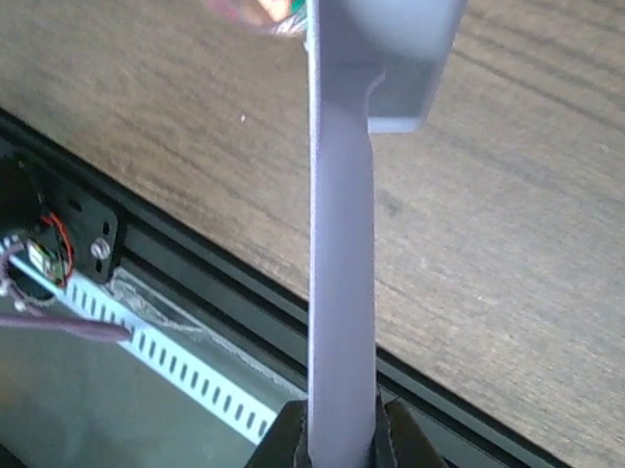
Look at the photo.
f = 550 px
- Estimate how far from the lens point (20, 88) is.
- It's roughly 43.9 cm from the lens.
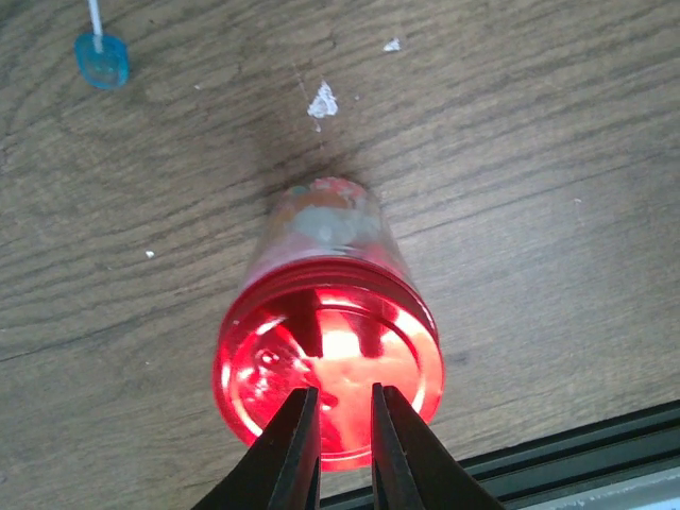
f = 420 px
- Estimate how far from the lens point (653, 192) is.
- It's roughly 22.3 cm from the lens.
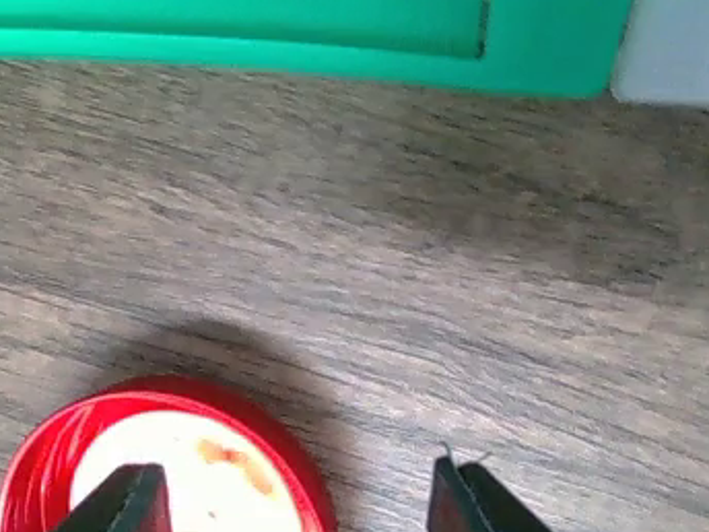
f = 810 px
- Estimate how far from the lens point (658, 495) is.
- It's roughly 14.0 cm from the lens.
